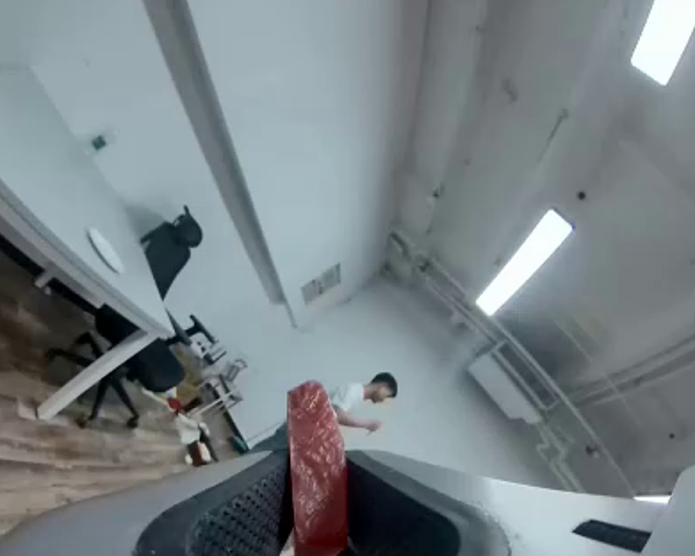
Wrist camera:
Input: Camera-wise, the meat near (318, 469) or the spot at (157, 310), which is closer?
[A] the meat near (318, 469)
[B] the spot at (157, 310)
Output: [A]
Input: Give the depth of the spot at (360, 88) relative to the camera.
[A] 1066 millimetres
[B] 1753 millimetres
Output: [B]
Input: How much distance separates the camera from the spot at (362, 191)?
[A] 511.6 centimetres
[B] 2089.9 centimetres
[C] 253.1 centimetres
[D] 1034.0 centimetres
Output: [C]
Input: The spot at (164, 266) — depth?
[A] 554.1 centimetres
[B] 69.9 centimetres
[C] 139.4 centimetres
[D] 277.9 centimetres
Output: [C]
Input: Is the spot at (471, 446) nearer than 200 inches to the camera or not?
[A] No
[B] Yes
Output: [B]
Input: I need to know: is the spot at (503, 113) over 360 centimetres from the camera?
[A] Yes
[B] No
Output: [B]
